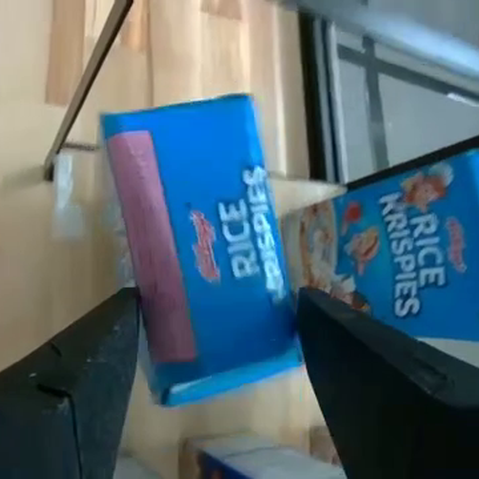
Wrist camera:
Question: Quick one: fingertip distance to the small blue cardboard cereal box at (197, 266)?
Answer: about 1.6 cm

